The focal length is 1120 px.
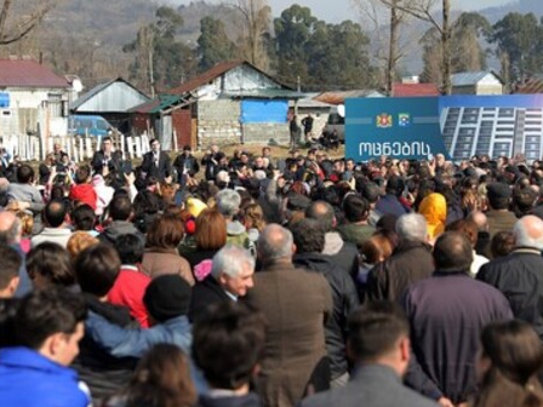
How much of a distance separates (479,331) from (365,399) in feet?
7.31

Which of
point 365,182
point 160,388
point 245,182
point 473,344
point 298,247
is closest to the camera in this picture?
point 160,388

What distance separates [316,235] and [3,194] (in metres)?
6.48

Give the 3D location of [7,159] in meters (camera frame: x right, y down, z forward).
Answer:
(-7.36, -1.24, 31.14)

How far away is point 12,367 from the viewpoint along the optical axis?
186 inches

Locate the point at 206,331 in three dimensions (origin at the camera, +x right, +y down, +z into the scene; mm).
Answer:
(-258, 508, 4451)

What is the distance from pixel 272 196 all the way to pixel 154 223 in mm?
7173

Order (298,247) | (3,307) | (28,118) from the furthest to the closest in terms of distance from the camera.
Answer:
(28,118)
(298,247)
(3,307)

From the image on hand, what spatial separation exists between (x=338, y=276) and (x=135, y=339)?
194cm

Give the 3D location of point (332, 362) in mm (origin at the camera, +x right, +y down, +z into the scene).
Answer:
(389, 1014, 7155)

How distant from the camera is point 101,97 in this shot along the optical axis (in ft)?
210

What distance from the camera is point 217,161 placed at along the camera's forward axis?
75.3 ft

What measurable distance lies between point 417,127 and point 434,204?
18118 mm

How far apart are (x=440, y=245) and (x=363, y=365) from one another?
2.35 m

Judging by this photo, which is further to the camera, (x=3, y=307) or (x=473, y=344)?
(x=473, y=344)

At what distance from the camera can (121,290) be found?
22.2 feet

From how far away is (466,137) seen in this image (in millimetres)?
28405

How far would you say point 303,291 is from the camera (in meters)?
6.72

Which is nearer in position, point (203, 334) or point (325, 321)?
point (203, 334)

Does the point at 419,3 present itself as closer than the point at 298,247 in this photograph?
No

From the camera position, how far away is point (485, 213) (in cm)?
1102

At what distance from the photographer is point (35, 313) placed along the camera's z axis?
4.82m

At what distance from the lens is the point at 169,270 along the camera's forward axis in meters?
7.92
